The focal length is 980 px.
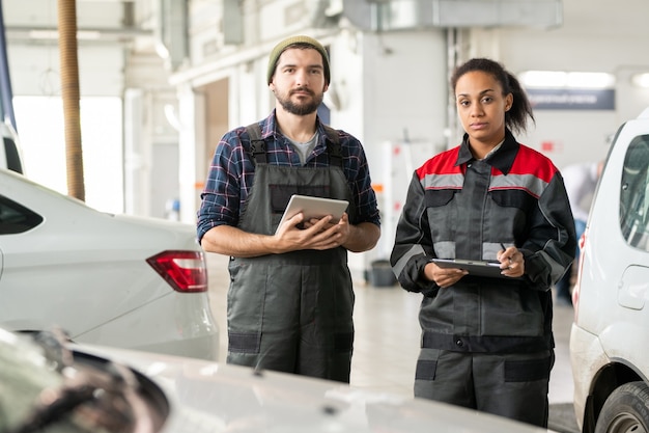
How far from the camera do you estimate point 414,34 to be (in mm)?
14086

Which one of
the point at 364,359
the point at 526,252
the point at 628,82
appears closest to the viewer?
the point at 526,252

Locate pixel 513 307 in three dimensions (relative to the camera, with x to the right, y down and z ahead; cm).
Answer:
(58, 28, 301)

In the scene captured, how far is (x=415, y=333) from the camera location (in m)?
9.02

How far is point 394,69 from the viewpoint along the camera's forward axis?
14102 millimetres

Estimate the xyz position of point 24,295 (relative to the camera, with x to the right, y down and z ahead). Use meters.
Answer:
(-1.25, 0.33, 4.06)

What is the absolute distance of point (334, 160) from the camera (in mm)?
3410

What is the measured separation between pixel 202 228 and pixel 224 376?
54.1 inches

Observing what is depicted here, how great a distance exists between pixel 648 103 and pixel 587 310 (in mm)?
11539

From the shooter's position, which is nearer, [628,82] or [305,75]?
[305,75]

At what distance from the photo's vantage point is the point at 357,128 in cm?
1417

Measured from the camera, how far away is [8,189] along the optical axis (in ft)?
13.7

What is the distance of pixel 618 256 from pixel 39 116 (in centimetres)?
2581

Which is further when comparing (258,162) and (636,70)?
(636,70)

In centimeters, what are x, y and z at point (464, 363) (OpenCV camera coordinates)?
(44, 46, 303)

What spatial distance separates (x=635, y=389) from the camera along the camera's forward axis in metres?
3.29

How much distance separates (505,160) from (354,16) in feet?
35.8

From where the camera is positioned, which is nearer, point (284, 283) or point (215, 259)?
point (284, 283)

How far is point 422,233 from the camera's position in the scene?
3203 millimetres

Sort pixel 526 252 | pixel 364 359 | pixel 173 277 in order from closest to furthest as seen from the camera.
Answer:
pixel 526 252
pixel 173 277
pixel 364 359

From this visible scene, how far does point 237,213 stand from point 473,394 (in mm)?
999

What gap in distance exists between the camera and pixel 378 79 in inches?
552

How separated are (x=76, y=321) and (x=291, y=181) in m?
1.38
